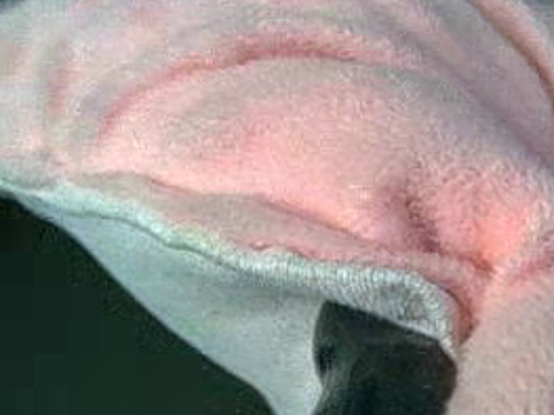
Operator: Work out how far pixel [475, 226] is from pixel [323, 110]. Measure in millimetres. Just the number.
Robot: 26
Operator: Going by depth from the camera, is pixel [22, 150] the nearer one relative to pixel [424, 407]? Return a boolean.
Robot: false
Operator: How far into the scene is pixel [323, 110], counting from the camera? Measure in millimetres. Just the number.
Robot: 98
Operator: Depth check: which is nearer the camera, pixel [125, 182] or pixel [475, 226]?
Robot: pixel [475, 226]
Operator: How much distance separates the camera from pixel [230, 203]? Measure in millimetres. Just the number.
Robot: 99
Operator: Find the depth of pixel [359, 255]. Measure in millimetres. Just the number.
Robot: 82
